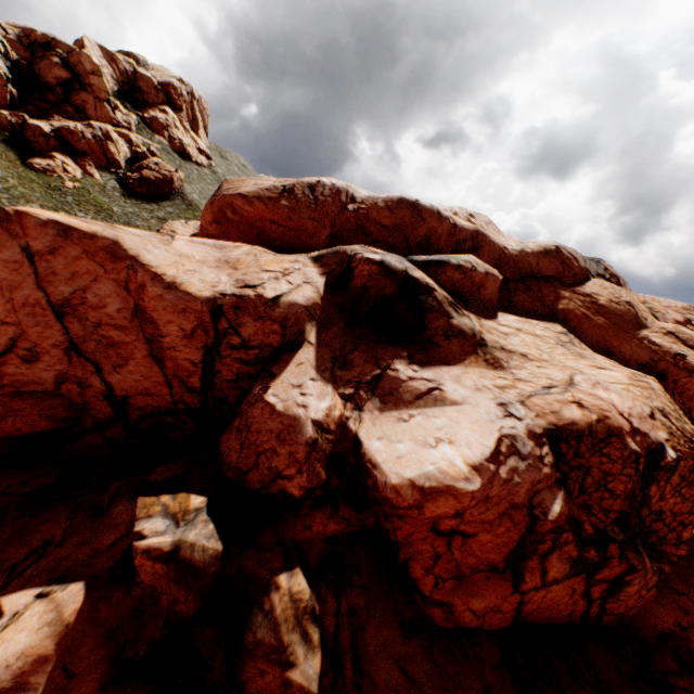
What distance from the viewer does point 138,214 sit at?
48.4m

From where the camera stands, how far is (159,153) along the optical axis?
62406mm

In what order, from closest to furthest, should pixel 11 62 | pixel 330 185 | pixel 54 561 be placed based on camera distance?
pixel 54 561, pixel 330 185, pixel 11 62

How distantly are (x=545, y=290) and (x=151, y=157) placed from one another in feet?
210

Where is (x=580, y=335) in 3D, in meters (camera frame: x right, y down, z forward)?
(16.42, -0.80, 24.38)

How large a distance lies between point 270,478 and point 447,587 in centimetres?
757

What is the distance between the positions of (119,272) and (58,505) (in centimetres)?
1017

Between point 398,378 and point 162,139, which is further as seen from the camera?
point 162,139

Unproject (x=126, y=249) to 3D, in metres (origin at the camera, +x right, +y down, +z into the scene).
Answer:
(-10.35, -4.55, 16.28)

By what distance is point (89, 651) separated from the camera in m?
10.8

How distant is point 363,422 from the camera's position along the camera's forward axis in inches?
586

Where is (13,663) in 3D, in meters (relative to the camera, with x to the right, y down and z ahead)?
(-9.32, 8.84, 9.70)

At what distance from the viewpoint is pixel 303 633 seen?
10828mm

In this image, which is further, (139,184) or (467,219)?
(139,184)

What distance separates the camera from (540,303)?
25.1 meters

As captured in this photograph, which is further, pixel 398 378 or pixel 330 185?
pixel 330 185

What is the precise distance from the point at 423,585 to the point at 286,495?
5870 millimetres

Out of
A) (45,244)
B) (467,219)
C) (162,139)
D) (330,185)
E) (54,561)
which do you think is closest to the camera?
(54,561)

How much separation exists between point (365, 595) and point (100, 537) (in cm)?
992

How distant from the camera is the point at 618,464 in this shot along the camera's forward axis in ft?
43.6

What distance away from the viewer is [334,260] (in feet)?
68.5

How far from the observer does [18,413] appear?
1561 centimetres

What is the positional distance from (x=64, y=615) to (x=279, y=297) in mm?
13755
